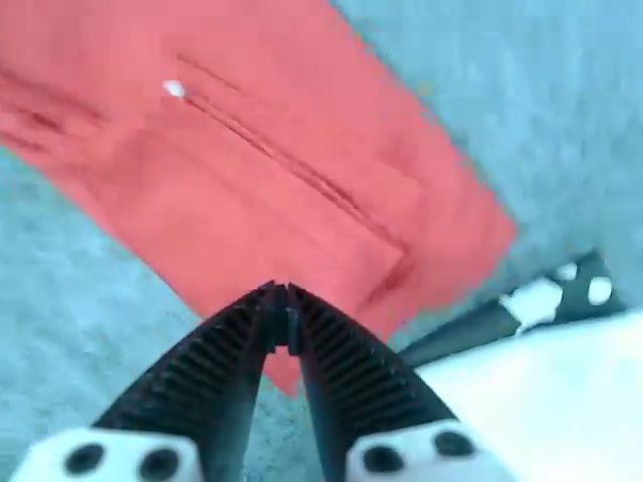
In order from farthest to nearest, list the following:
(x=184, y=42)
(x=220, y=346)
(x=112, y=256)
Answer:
(x=112, y=256), (x=184, y=42), (x=220, y=346)

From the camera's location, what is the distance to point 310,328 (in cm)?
11.6

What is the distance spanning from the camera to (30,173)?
18.0 cm

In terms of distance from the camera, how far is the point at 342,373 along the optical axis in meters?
0.099

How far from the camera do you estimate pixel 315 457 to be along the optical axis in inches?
9.69

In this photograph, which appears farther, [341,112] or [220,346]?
[341,112]

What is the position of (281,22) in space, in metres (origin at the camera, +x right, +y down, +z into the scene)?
(-0.012, -0.076, 0.164)

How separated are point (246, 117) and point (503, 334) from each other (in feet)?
0.473

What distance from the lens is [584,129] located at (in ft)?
0.609

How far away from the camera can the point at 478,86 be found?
176 millimetres

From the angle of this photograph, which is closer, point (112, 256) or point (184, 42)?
point (184, 42)

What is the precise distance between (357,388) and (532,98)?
0.143 metres

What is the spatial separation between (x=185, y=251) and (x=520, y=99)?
0.489 ft

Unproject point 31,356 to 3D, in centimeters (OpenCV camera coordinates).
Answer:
(-13.2, 5.7, 21.3)

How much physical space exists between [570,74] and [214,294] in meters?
0.170

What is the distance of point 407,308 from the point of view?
21.4cm

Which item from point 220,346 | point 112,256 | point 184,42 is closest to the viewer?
point 220,346

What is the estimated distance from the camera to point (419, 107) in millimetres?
178

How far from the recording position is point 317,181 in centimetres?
18.7

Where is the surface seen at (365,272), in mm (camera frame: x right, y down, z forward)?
(22, 17, 205)

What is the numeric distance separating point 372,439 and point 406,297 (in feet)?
0.453

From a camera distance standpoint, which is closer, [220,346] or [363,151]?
[220,346]

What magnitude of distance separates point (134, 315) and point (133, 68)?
0.106 meters
